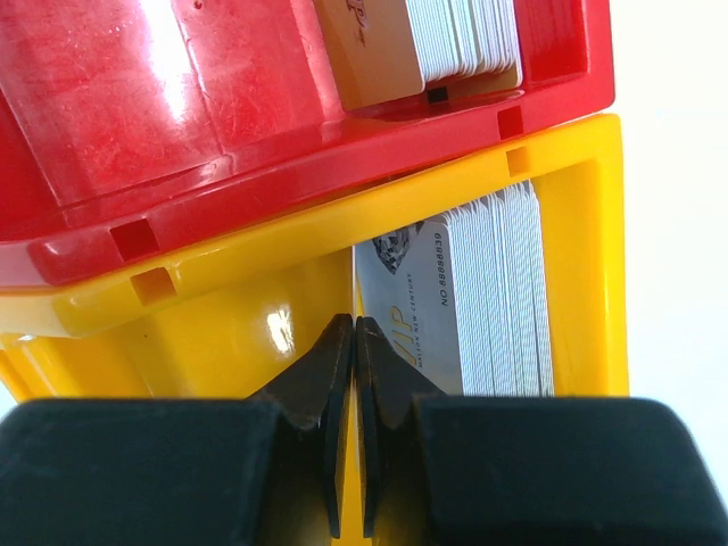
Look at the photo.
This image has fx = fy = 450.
Please identify which of the point at 684,378 and the point at 312,87 is nearest the camera.
Answer: the point at 312,87
What's the range from the camera to the point at 391,56 in cm? No need to be exact. Spell it out.
Answer: thirteen centimetres
Between the point at 270,64 and the point at 703,407, what's closest to the camera?
Answer: the point at 270,64
Could you estimate how far the point at 77,333 is from the camera in cm? No need to be exact. Spell it out.
Answer: nine centimetres
Find the depth of the point at 255,184. Answer in cm. No need to be exact. Spell it out.
Answer: nine centimetres
